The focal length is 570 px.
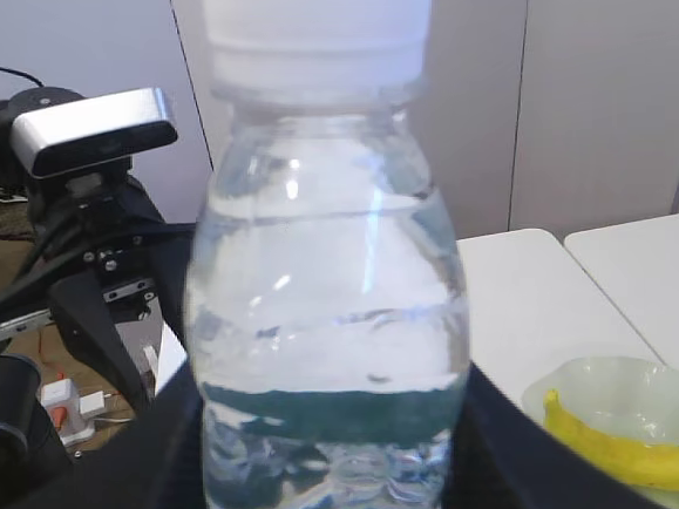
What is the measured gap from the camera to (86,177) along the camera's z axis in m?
0.316

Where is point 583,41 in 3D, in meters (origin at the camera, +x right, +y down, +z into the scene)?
(0.457, -0.400, 1.082)

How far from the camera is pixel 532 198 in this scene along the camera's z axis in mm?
1339

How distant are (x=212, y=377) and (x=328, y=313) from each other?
0.72 inches

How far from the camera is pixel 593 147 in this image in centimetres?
123.1

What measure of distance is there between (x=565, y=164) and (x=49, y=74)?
3.500 ft

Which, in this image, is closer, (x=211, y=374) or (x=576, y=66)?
(x=211, y=374)

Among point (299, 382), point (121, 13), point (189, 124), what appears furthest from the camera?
point (189, 124)

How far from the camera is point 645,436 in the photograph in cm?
57.7

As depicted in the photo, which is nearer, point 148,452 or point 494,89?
point 148,452

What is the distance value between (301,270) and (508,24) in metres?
1.161

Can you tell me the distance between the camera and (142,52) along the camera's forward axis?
1099mm

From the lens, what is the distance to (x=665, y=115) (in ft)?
3.904

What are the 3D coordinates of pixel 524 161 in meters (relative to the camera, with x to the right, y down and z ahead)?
(0.410, -0.207, 1.280)

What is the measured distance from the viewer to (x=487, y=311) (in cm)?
77.2

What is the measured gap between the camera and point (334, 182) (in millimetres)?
76

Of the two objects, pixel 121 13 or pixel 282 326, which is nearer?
pixel 282 326

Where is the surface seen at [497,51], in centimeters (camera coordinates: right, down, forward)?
(31.0, -40.0, 112.7)

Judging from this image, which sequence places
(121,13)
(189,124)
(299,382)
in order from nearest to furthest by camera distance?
(299,382), (121,13), (189,124)

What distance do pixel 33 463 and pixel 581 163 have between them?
1163 mm

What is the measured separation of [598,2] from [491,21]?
185mm

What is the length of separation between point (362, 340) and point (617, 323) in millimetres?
742

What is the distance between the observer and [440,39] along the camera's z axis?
109.1 cm
